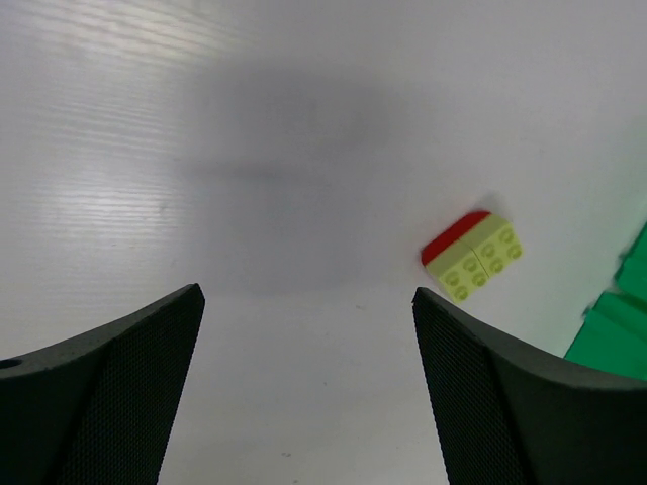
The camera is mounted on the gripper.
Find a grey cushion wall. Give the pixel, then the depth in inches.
I don't see a grey cushion wall.
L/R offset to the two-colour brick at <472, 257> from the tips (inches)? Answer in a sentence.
The left/right displacement of the two-colour brick at <472, 257> relative to the tool tip is 4.3 in to the right.
